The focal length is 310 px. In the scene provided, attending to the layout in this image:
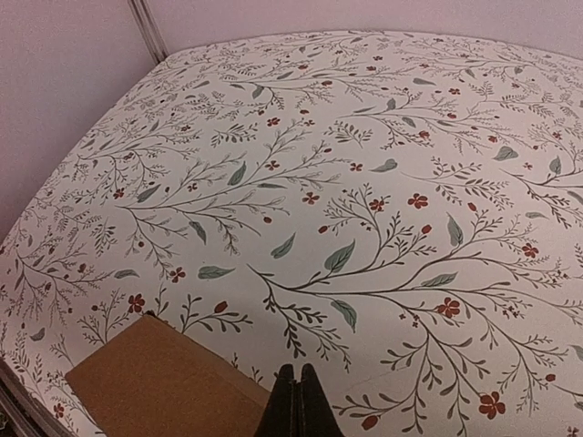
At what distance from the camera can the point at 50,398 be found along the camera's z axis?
18.6 centimetres

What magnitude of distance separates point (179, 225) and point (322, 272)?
146 millimetres

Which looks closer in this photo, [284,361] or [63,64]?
[284,361]

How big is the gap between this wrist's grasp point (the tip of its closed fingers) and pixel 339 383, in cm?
9.9

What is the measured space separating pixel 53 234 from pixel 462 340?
0.454 metres

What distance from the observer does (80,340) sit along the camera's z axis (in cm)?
22.2

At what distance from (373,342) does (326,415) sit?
5.27 inches

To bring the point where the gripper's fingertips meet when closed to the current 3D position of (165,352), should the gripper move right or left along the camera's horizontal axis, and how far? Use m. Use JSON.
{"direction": "left", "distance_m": 0.053}

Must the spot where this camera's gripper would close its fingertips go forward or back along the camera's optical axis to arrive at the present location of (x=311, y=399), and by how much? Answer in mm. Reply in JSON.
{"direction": "back", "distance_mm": 23}

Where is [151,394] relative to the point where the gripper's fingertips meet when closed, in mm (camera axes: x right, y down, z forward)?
(-55, 16, 4)

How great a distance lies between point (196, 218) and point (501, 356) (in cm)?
27.5

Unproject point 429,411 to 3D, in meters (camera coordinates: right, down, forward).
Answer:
(0.082, 0.117, 0.149)

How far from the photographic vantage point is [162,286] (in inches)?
9.58

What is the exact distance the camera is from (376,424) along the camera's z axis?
152mm

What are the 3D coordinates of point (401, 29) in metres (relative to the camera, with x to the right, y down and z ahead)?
(0.207, -0.357, 0.495)

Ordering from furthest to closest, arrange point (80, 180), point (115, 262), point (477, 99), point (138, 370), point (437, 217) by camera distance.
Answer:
point (80, 180)
point (477, 99)
point (115, 262)
point (437, 217)
point (138, 370)

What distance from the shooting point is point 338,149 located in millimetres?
305

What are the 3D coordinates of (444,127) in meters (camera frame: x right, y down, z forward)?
(0.163, -0.097, 0.299)

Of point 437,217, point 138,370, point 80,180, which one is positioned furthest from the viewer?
point 80,180

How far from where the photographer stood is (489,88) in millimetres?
334

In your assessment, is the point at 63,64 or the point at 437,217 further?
the point at 63,64

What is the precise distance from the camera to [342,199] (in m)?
0.264

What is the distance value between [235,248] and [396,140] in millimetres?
190

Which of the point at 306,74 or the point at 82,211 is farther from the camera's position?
the point at 306,74

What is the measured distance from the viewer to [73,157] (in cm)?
44.0

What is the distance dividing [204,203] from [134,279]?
10.0 cm

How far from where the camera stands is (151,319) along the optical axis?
0.403 ft
